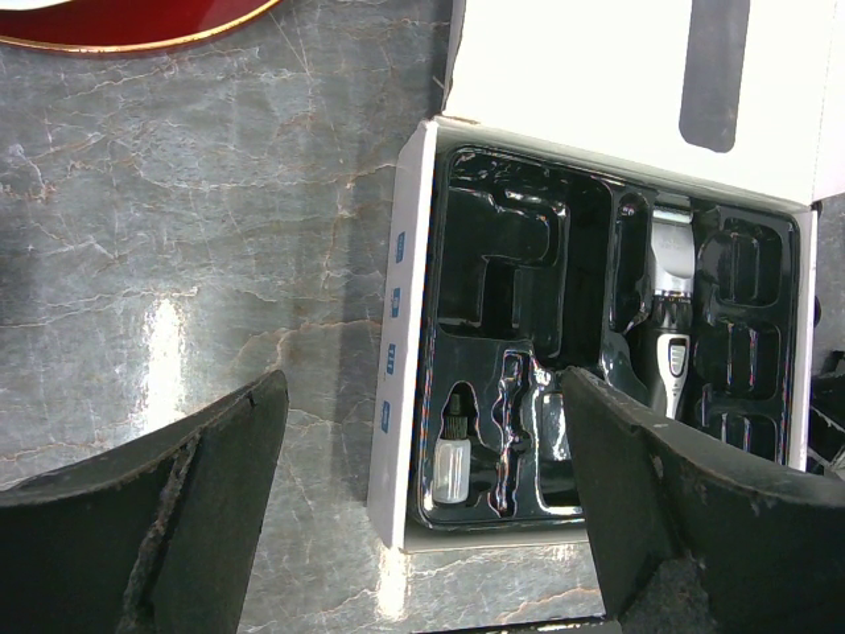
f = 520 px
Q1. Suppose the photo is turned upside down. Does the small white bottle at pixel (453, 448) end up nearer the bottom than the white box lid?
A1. no

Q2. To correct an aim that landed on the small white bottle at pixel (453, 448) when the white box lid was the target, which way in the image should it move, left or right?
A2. right

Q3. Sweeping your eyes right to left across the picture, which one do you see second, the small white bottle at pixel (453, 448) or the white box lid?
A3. the small white bottle

